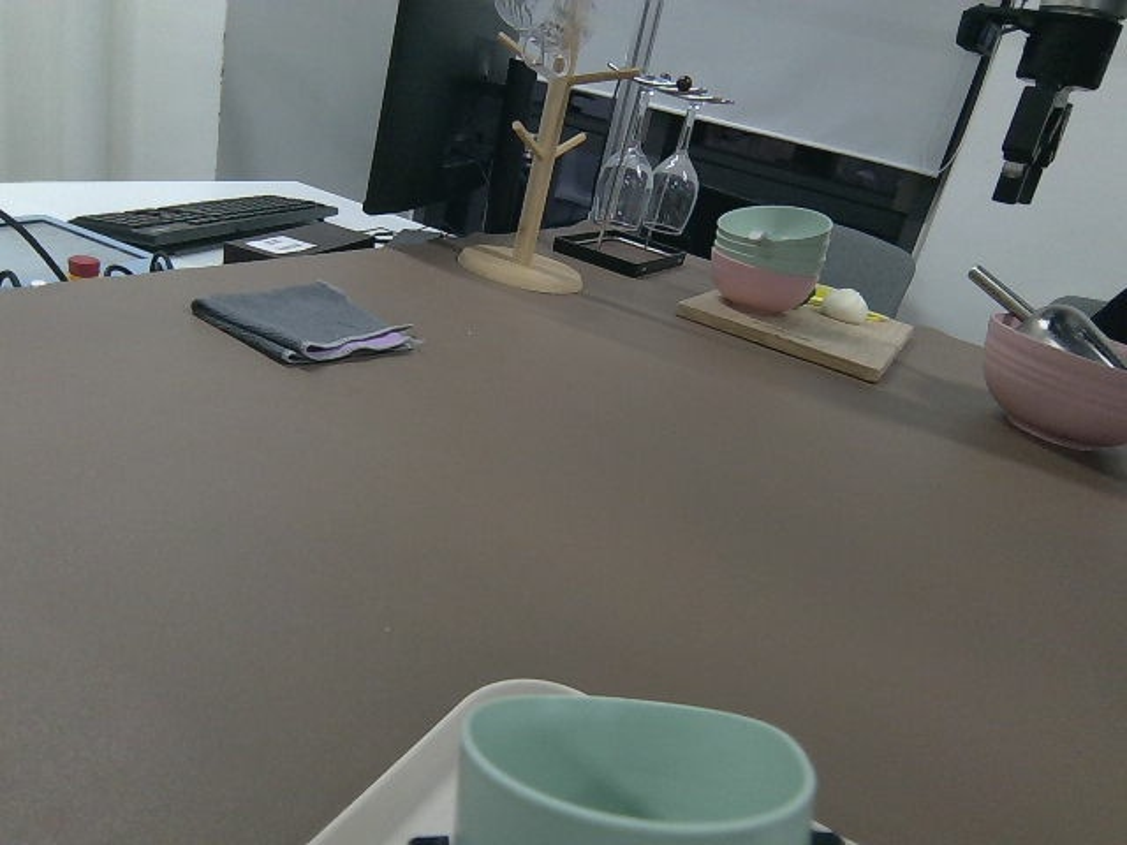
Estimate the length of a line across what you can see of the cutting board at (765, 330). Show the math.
Real span ≈ 25.9 cm
Edges: (679, 315), (896, 353)
Span in pixels = √((896 − 679)² + (353 − 315)²) = 220 px
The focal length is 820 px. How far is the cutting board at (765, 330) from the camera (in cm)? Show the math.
Depth = focal length × real span / span in pixels = 820 × 25.9 / 220 = 96.5 cm
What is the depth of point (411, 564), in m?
0.39
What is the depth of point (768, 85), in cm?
230.1
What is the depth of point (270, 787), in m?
0.26
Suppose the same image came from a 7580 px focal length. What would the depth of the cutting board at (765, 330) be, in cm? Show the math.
Depth = focal length × real span / span in pixels = 7580 × 25.9 / 220 = 892.4 cm
